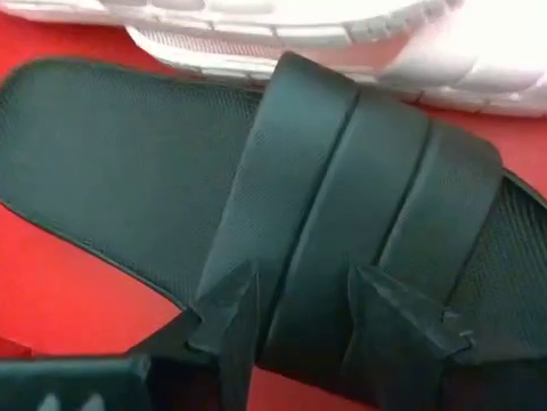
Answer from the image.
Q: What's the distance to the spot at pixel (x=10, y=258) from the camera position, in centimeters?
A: 18.7
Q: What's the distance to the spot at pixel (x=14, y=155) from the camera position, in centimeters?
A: 16.7
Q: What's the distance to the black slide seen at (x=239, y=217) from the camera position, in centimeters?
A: 10.6
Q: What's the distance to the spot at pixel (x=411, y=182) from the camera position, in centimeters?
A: 10.4
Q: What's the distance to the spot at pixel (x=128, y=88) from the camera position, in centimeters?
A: 15.8
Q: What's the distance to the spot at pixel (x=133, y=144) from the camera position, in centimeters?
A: 15.6
